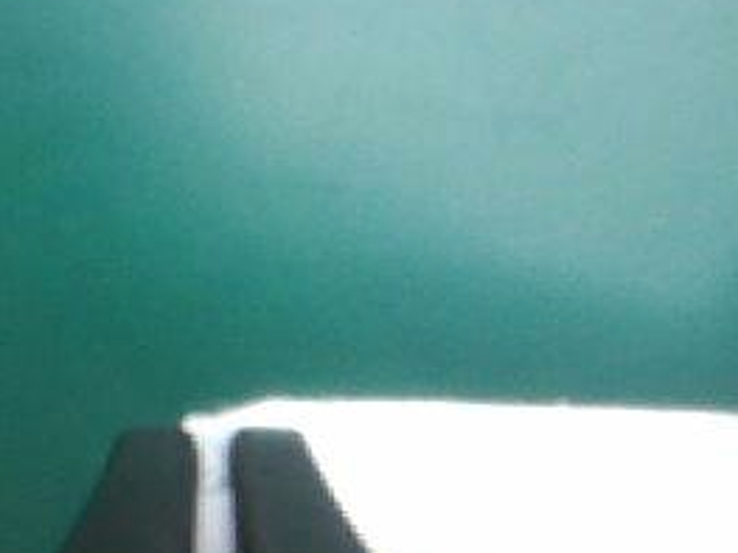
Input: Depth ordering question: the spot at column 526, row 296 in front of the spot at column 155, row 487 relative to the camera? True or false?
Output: False
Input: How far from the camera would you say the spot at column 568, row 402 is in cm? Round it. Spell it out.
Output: Twenty centimetres
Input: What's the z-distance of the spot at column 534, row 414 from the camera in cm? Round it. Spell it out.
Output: Nineteen centimetres
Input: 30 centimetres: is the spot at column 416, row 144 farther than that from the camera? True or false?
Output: False
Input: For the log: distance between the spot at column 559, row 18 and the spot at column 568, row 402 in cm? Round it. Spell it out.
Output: Five centimetres
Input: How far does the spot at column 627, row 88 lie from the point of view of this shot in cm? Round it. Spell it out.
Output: Nineteen centimetres
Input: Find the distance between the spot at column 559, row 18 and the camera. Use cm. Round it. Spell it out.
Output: Nineteen centimetres
